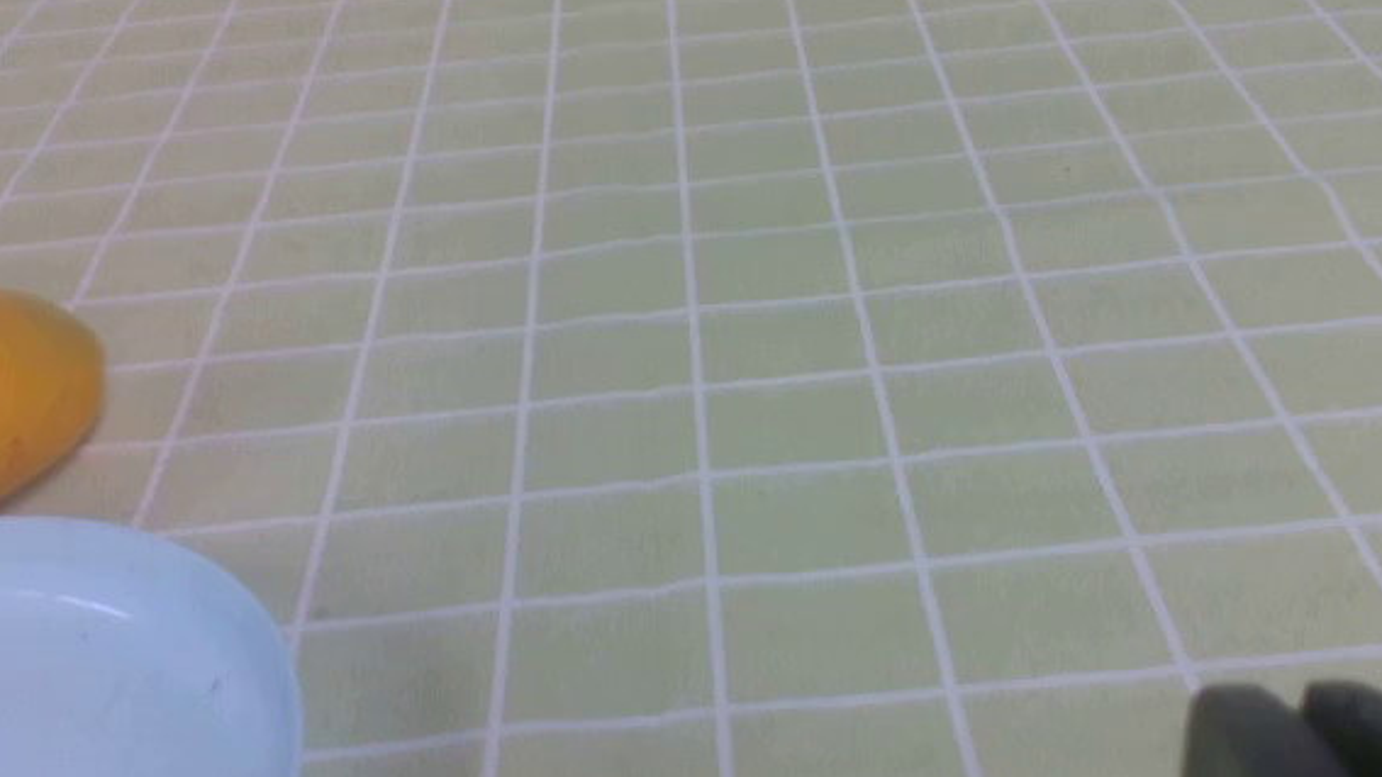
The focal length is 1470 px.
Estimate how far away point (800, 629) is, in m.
0.343
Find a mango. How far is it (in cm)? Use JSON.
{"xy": [13, 398], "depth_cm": 38.2}
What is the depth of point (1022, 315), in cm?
43.7
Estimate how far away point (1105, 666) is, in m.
0.329
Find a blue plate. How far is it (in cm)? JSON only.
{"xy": [79, 766], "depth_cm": 31.7}
